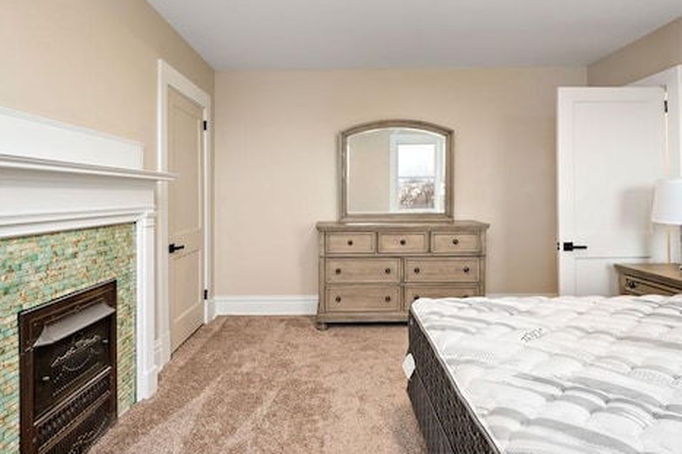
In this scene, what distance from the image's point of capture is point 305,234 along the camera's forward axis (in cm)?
411

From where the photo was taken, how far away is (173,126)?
3.02 meters

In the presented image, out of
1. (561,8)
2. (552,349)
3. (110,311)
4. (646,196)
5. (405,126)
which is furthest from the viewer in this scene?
(405,126)

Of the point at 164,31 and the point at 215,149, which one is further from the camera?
the point at 215,149

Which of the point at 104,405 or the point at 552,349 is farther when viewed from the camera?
the point at 104,405

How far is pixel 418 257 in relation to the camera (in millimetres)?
3642

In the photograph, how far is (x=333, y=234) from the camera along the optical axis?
3.61 metres

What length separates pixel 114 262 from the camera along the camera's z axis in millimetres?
2115

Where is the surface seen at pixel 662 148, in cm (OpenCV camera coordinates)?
(247, -61, 311)

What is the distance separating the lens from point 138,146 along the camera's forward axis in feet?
7.83

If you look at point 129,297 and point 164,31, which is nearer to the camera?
point 129,297

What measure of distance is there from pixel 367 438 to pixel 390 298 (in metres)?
1.71

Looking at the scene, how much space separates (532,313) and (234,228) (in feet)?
9.90

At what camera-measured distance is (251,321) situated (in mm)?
3877

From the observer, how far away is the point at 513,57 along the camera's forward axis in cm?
367

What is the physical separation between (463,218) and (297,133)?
1898mm

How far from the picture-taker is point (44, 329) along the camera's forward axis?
5.32ft

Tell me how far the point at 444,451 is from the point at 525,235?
3.14m

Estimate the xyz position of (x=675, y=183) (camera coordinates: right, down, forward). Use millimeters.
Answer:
(2138, -287, 2605)

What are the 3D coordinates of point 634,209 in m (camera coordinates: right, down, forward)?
(2.31, -0.15, 3.22)

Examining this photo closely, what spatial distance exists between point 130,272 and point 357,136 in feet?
8.25

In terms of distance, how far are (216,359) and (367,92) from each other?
9.26 feet

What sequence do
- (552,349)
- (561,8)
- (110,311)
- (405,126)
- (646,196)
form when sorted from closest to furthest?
(552,349) → (110,311) → (561,8) → (646,196) → (405,126)
